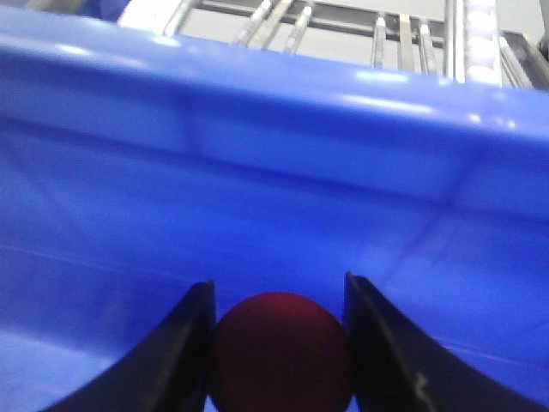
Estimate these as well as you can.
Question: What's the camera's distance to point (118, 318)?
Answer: 8.8 inches

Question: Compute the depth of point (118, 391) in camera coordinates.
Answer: 2.7 inches

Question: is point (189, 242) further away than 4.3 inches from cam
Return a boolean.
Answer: True

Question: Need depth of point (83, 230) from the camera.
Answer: 7.7 inches

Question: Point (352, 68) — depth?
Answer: 3.9 inches

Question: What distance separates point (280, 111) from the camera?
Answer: 4.0 inches

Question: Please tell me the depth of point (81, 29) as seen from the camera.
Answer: 4.1 inches

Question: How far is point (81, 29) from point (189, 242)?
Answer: 3.8 inches

